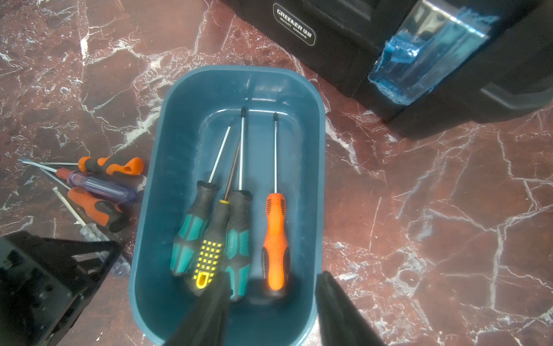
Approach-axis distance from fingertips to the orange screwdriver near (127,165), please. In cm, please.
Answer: ~14.8 centimetres
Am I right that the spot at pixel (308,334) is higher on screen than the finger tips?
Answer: no
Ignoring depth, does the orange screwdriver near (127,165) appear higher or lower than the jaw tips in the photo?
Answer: higher
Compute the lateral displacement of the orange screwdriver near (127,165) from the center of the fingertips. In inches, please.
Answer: 6.9 inches to the left
